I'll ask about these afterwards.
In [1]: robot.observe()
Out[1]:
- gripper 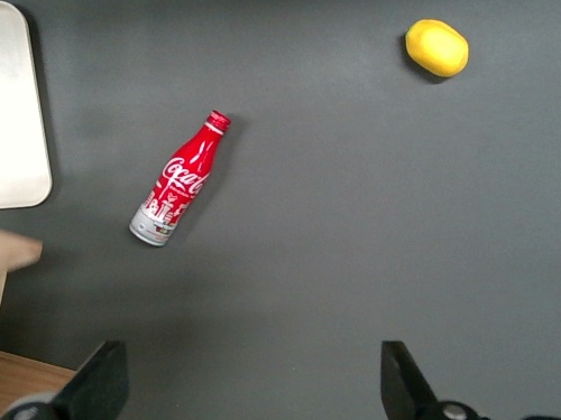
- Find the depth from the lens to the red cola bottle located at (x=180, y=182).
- Around 52.7 cm
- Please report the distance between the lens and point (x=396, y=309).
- Around 60.5 cm
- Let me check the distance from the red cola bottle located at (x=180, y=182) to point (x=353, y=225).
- Around 23.5 cm
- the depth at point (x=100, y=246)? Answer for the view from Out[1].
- Around 59.5 cm
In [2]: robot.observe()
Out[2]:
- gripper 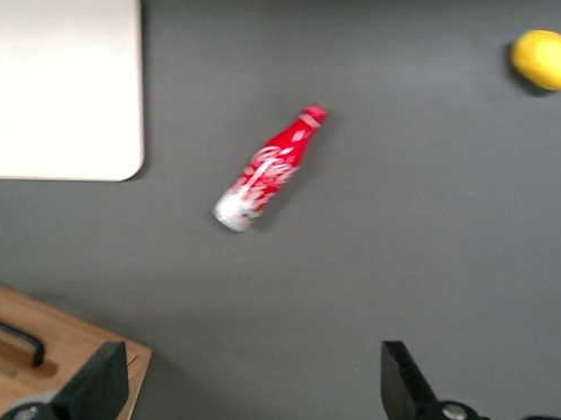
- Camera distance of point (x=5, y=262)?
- Around 64.6 cm
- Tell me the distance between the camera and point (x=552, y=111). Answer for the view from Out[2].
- Around 53.6 cm
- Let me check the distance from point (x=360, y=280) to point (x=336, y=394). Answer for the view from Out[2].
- Around 17.6 cm
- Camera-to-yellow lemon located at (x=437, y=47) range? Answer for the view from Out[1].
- Around 50.7 cm
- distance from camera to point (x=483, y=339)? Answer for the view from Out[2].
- Around 59.3 cm
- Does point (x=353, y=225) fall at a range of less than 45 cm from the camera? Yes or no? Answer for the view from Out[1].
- No
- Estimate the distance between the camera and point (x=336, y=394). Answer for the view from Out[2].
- Around 62.7 cm
